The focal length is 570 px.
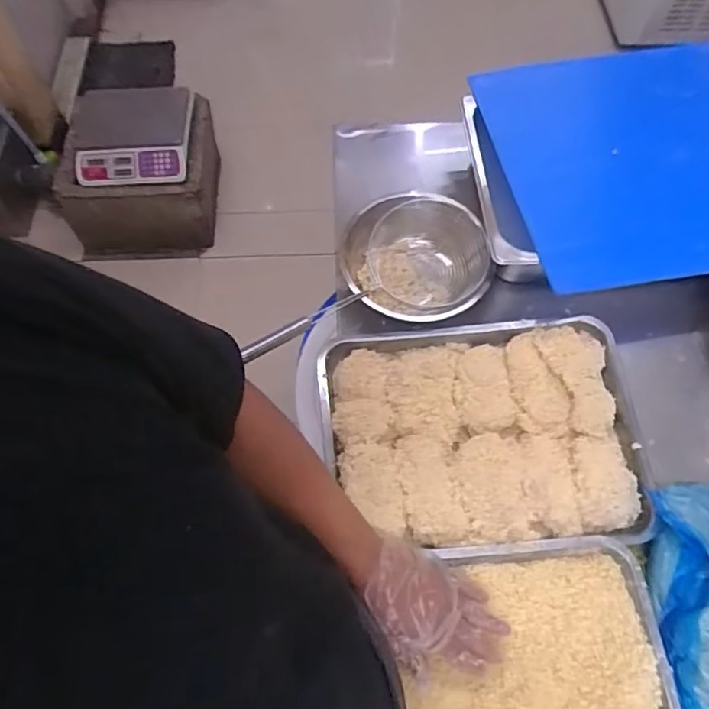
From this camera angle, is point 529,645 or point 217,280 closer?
point 529,645

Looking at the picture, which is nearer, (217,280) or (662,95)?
(662,95)

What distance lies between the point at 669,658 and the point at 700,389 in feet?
1.195

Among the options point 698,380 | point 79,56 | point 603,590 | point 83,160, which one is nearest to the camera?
point 603,590

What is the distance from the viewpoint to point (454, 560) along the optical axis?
2.092 feet

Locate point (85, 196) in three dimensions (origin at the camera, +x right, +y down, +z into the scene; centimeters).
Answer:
(-80.1, -47.1, 169.2)

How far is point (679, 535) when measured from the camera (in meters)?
0.639

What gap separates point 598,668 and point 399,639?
0.226m

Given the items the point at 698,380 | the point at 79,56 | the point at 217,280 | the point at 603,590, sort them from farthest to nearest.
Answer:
the point at 79,56 → the point at 217,280 → the point at 698,380 → the point at 603,590

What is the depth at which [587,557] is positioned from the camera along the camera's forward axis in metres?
0.657

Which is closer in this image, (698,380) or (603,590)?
(603,590)

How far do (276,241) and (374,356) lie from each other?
1.211 metres

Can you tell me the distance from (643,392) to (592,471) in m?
0.166

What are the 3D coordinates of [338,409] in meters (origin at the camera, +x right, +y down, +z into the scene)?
(-0.021, 0.068, 0.709)

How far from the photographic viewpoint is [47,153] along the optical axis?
6.397 ft

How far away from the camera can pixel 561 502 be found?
647 millimetres

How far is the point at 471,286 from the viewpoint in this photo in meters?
0.774

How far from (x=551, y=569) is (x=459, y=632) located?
14.1 cm

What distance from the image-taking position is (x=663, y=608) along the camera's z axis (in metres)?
0.614

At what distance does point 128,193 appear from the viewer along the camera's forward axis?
1.678 metres

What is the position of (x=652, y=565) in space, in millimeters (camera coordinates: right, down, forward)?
(339, 240, 643)

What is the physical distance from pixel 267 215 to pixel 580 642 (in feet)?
5.276

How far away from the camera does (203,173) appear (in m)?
1.749
